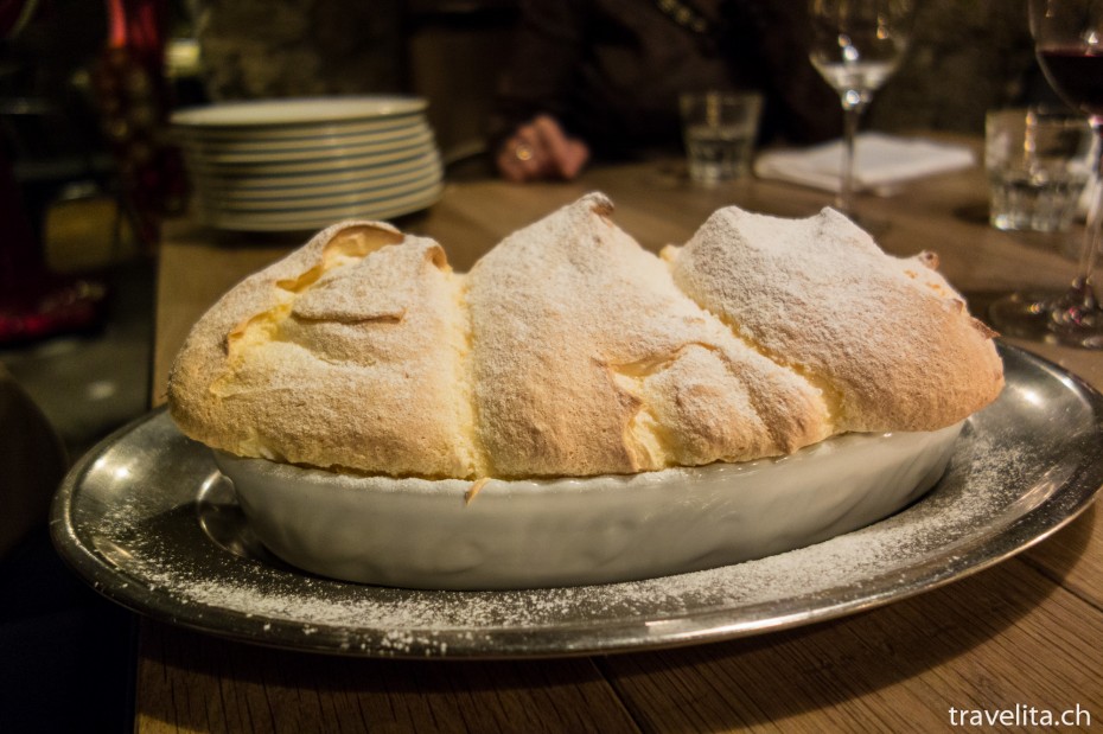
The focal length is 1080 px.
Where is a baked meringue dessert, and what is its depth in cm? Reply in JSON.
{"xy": [578, 395], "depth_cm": 40.8}
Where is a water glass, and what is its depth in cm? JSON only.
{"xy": [1035, 168], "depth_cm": 76.1}
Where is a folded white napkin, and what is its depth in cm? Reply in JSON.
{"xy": [868, 161], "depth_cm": 96.3}
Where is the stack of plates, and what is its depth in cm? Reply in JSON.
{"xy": [310, 161], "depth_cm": 77.6}
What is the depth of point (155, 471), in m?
0.462
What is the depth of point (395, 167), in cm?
81.4
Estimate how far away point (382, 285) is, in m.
0.441
